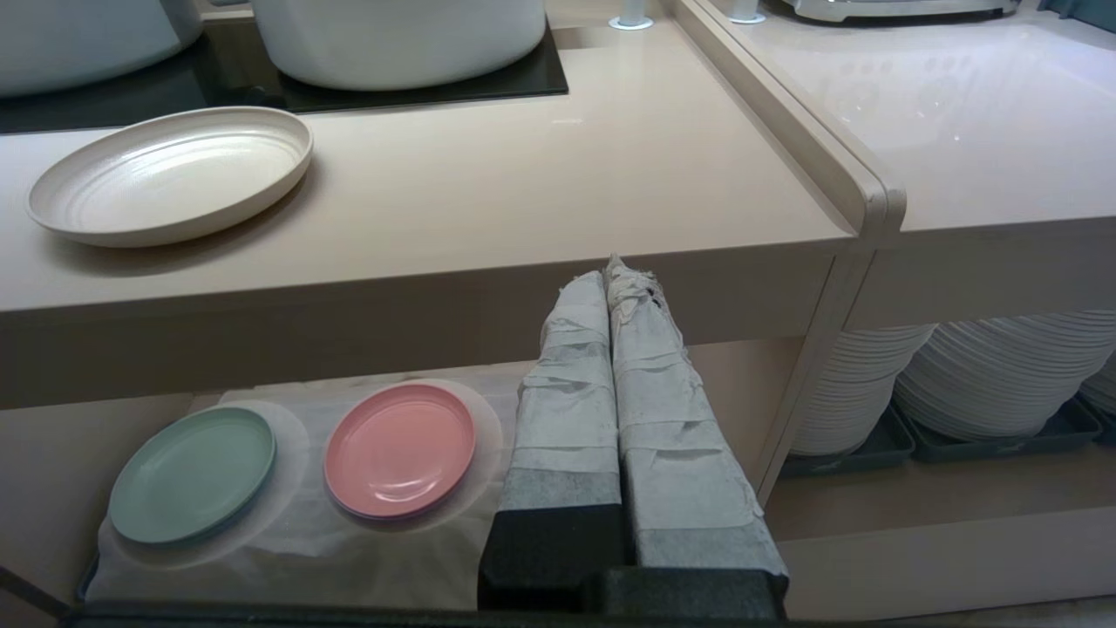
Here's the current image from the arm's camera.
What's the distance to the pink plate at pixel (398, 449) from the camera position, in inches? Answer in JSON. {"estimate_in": 28.7}
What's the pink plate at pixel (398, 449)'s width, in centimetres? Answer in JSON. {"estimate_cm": 19.2}
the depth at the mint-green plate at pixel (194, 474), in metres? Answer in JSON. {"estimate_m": 0.721}
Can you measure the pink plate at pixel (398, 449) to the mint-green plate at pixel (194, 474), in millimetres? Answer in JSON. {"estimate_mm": 267}
